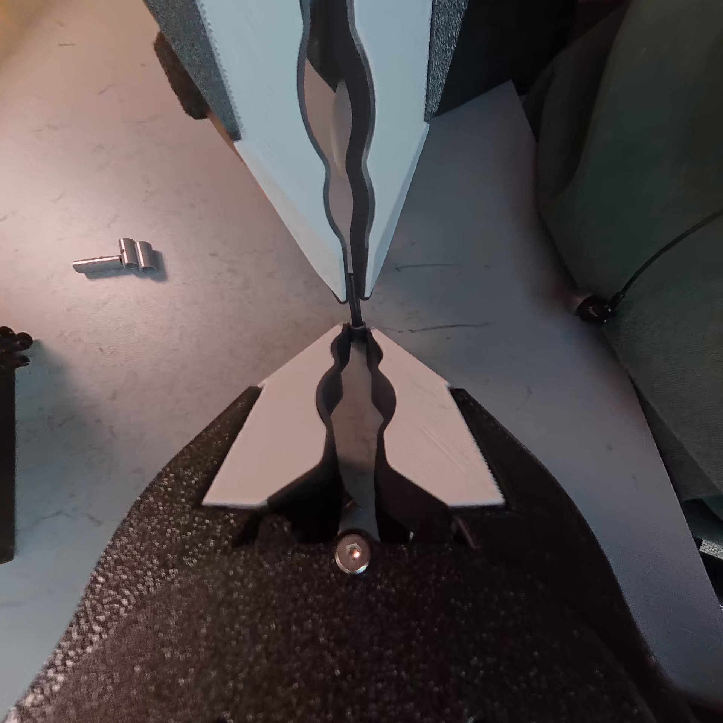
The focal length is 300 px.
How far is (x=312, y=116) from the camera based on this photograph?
19.6 cm

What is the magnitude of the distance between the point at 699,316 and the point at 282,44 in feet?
0.543

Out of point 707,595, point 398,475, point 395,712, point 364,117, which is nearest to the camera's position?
point 395,712

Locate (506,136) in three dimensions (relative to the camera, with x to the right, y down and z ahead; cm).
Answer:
(9.2, -14.4, 19.3)

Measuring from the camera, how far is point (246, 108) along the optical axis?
3.25 inches

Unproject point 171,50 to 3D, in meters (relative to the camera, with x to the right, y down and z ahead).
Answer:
(-0.057, -0.093, 0.091)

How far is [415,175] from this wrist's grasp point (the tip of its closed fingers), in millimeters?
110

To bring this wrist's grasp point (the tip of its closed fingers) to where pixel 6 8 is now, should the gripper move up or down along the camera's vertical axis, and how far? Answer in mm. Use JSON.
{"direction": "up", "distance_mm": 237}

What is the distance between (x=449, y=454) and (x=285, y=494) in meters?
0.040

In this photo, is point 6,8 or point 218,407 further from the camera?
point 6,8

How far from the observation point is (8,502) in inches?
5.29

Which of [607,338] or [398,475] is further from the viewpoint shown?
[607,338]

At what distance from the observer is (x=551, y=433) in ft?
0.487

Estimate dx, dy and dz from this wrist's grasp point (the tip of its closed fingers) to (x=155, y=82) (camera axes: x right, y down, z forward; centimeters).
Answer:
(-13.6, -17.0, 4.8)

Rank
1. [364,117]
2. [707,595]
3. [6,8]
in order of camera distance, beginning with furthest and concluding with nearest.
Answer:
[6,8], [707,595], [364,117]

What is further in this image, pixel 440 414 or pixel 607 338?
pixel 607 338

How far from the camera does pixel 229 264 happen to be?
0.556ft

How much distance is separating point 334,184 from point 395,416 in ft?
0.527

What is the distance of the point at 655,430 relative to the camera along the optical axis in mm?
149

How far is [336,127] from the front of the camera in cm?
13.3

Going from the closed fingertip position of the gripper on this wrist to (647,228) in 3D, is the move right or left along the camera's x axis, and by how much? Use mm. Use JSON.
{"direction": "right", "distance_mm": 117}

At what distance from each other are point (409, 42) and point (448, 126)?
13.1 cm

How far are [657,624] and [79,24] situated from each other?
483mm

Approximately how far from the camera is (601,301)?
14.1 centimetres

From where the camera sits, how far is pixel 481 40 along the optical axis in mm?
187

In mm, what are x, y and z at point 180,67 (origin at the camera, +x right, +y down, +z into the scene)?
(-55, -90, 92)

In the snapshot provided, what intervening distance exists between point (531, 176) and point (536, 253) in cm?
5.4
